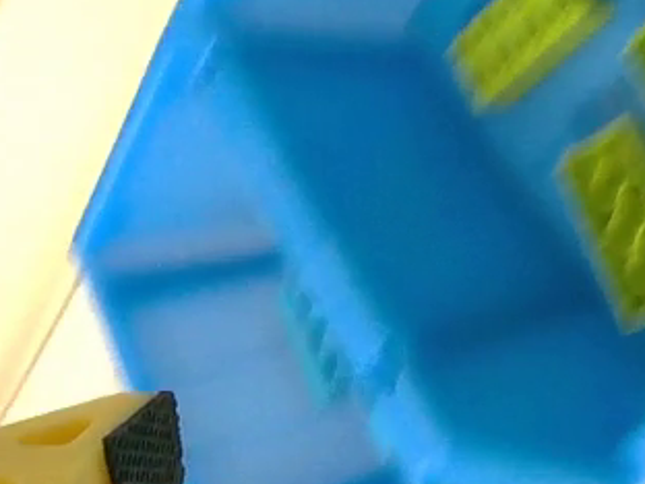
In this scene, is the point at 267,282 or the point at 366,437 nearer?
the point at 366,437

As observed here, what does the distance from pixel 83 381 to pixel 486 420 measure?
1.771 ft

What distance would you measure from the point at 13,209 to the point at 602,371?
479 mm

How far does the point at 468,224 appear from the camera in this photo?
0.996 feet

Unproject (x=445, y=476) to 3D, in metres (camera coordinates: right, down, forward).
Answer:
(0.036, 0.067, 0.241)

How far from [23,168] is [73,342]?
0.635 ft

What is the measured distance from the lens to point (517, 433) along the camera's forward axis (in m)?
0.246

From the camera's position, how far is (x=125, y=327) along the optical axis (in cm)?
40.0

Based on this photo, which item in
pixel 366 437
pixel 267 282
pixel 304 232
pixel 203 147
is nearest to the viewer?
pixel 304 232

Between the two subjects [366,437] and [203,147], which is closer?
[203,147]

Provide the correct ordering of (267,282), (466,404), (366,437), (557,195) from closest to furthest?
(466,404)
(557,195)
(366,437)
(267,282)

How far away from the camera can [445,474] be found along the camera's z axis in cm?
24.0

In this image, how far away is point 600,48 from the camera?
0.295 m

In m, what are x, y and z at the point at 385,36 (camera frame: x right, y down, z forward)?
(0.029, -0.094, 0.365)

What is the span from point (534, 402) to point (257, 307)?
0.206 metres

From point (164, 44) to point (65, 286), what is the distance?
1.470 feet

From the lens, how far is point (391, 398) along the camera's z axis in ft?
0.816

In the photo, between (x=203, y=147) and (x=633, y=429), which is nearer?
(x=633, y=429)

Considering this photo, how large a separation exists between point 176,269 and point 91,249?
0.141ft

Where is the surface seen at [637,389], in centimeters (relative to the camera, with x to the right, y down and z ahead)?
(11.1, 5.2, 28.1)

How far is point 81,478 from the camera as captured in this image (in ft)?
0.254

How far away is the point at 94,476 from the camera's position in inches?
3.14

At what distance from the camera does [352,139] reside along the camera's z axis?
0.308 meters
